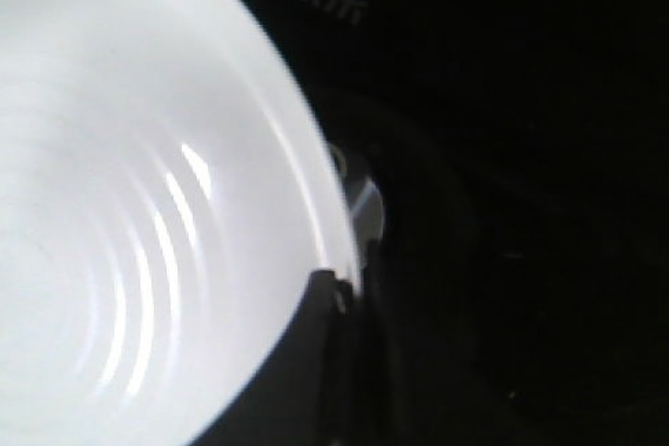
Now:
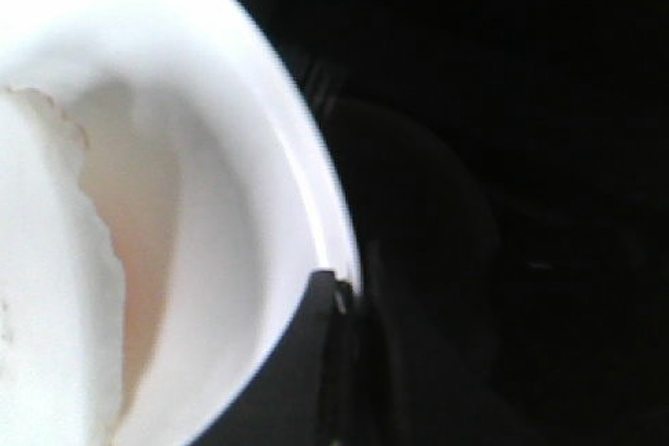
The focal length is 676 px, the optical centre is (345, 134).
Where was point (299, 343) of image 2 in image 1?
on the gripper
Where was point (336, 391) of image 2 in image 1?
on the gripper
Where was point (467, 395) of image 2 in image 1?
on the gripper
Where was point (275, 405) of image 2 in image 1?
on the gripper
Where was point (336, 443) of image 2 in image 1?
on the gripper
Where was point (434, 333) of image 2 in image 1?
on the gripper
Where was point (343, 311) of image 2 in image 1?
on the gripper
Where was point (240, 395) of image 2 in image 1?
on the gripper
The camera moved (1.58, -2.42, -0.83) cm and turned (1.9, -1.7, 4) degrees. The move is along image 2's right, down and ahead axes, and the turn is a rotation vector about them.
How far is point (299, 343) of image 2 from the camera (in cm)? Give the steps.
Match in image 1: it moves with the camera, so can't triangulate
Depth by eye ≈ 8.7 cm
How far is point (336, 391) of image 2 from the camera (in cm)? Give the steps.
Match in image 1: it moves with the camera, so can't triangulate
Depth by eye ≈ 7.8 cm
